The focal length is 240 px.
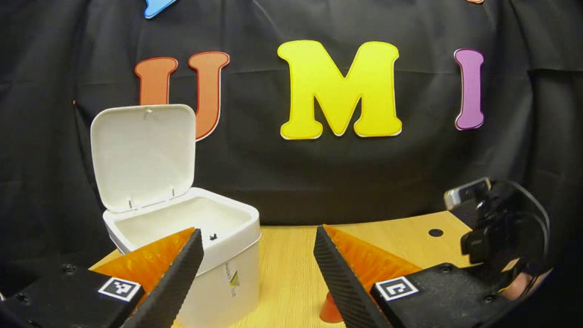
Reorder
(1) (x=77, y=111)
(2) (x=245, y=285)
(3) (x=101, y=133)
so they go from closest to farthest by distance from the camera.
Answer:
(3) (x=101, y=133) → (2) (x=245, y=285) → (1) (x=77, y=111)

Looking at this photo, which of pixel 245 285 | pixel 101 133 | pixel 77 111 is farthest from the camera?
pixel 77 111

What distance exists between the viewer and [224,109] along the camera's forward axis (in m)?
0.621

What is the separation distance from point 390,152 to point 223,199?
48.2 cm

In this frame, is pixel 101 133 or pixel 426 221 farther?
pixel 426 221

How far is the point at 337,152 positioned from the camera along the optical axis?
0.649 meters

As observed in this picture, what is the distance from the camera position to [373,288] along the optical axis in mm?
79

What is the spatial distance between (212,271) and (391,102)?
2.030 feet

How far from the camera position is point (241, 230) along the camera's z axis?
0.298 meters

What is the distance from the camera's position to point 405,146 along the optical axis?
2.095ft

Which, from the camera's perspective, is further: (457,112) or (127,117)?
(457,112)

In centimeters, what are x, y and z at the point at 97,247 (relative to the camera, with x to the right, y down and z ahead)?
(-74.2, 41.7, 66.2)

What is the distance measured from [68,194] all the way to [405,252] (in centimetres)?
108.8

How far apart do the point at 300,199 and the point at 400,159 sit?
0.324 meters

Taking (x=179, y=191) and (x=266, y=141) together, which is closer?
(x=179, y=191)

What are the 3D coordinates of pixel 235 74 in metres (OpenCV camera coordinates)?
(-0.150, -0.276, 0.597)

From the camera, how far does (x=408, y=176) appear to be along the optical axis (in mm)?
674

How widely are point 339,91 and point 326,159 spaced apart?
0.212 meters

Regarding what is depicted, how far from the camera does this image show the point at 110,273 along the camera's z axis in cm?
7.4

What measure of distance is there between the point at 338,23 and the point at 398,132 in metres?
0.394

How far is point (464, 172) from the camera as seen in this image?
67.4 cm

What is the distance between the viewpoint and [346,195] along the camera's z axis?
703 mm

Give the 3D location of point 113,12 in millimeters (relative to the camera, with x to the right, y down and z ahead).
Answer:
(-634, -603, 507)
